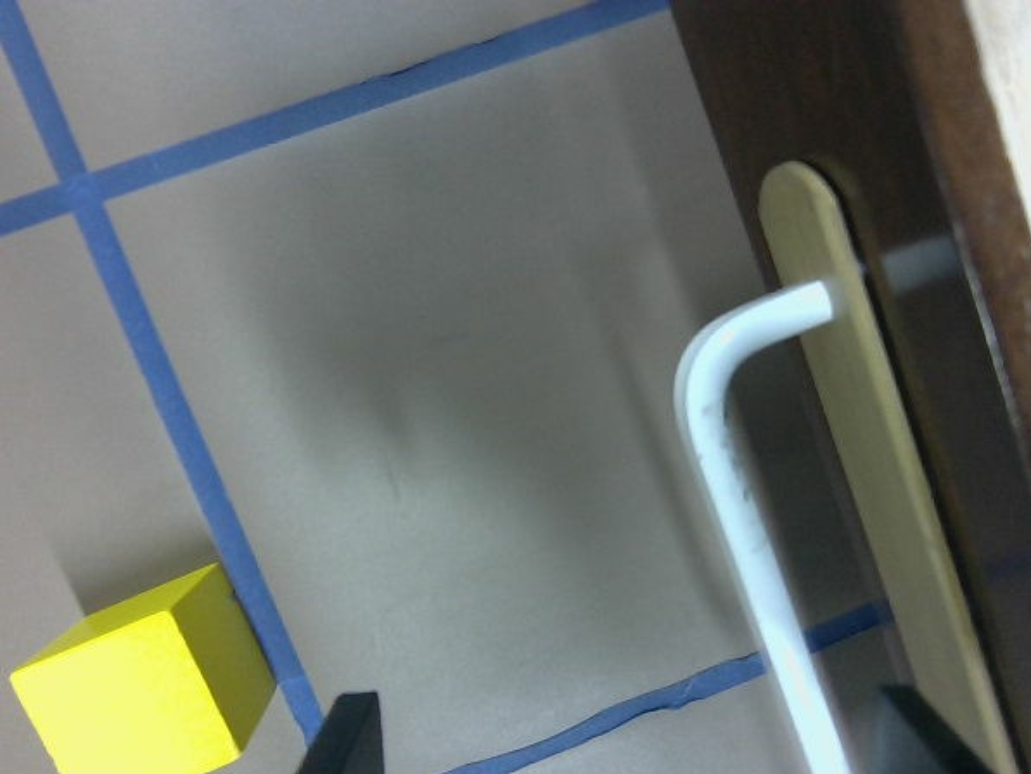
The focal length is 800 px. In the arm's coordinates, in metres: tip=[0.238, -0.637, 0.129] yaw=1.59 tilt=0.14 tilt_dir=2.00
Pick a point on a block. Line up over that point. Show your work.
Block: pixel (151, 693)
Spot straight below the gripper: (548, 554)
Gap right in the image ≈ -0.122 m
Gap up in the image ≈ -0.025 m
Image right, in the arm's axes = (cos(yaw), sin(yaw)) = (cos(1.59), sin(1.59)) = (-0.019, 1.000)
Image up, in the arm's axes = (-sin(yaw), cos(yaw)) = (-1.000, -0.019)
Move = gap right · image right + gap up · image up = -0.122 · (-0.019, 1.000) + (-0.025) · (-1.000, -0.019) = (0.027, -0.122) m
Goal = tip + move = (0.238, -0.637) + (0.027, -0.122) = (0.265, -0.759) m
Length of the move = √(0.027² + (-0.122)²) = 0.125 m
Lined up to begin with (within 0.02 m)? 0.125 ≥ 0.02, so no
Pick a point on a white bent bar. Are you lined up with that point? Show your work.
White bent bar: pixel (767, 321)
Spot straight below the gripper: (548, 554)
Gap right in the image ≈ 0.024 m
Gap up in the image ≈ 0.076 m
Image right, in the arm's axes = (cos(yaw), sin(yaw)) = (cos(1.59), sin(1.59)) = (-0.019, 1.000)
Image up, in the arm's axes = (-sin(yaw), cos(yaw)) = (-1.000, -0.019)
Move = gap right · image right + gap up · image up = 0.024 · (-0.019, 1.000) + 0.076 · (-1.000, -0.019) = (-0.076, 0.023) m
Goal = tip + move = (0.238, -0.637) + (-0.076, 0.023) = (0.162, -0.614) m
Length of the move = √((-0.076)² + 0.023²) = 0.079 m
Lined up (within 0.02 m)? 0.079 ≥ 0.02, so no
